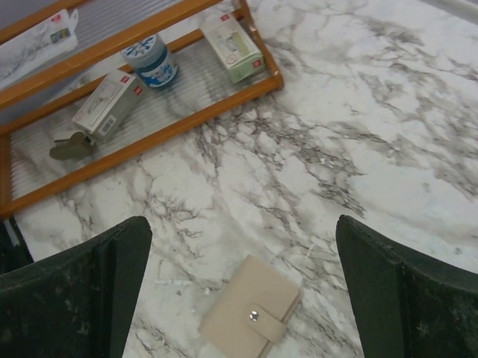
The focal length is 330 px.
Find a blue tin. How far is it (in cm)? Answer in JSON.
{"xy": [149, 56], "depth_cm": 47.5}
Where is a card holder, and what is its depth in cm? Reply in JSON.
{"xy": [243, 324], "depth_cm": 35.4}
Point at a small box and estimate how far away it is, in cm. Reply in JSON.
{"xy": [240, 56], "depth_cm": 46.7}
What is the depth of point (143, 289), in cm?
41.7
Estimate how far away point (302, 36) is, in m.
0.53
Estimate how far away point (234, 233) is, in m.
0.42
